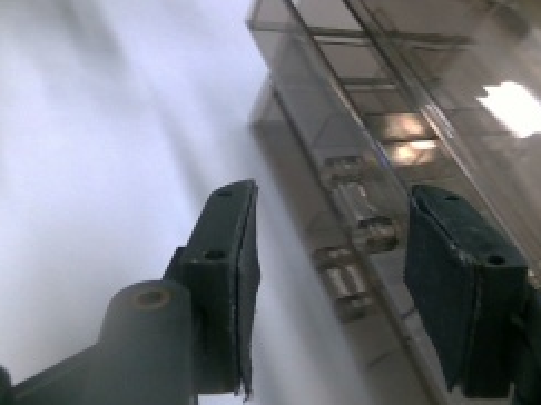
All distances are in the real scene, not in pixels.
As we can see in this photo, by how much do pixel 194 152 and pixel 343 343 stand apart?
0.411 ft

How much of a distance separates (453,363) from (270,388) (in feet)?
0.45

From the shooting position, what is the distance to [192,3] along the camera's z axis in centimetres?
34.8

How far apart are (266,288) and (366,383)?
0.06 m

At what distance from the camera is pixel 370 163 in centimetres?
18.0

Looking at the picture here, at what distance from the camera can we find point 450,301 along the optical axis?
0.08 metres

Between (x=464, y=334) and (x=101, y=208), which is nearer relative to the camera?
(x=464, y=334)

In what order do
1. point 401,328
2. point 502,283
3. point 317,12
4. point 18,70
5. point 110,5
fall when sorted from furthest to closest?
point 110,5 > point 18,70 > point 317,12 > point 401,328 > point 502,283

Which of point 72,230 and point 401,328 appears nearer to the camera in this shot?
point 401,328

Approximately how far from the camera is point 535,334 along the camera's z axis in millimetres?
64

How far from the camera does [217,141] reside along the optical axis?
0.897ft

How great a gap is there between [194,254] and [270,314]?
149 millimetres

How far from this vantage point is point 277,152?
265 millimetres

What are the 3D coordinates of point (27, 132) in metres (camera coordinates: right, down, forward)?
(-0.117, -0.034, 0.238)

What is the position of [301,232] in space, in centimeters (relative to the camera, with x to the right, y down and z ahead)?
(1.6, 1.5, 24.7)

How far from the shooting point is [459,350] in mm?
73

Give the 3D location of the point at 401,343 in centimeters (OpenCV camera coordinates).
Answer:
(5.2, 5.6, 18.9)

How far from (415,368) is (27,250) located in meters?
0.16

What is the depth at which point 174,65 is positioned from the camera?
0.30 m

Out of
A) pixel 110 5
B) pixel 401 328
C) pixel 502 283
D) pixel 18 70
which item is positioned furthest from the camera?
pixel 110 5

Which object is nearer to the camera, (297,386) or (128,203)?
(297,386)

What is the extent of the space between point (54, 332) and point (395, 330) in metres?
0.13

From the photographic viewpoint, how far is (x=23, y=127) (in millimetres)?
239
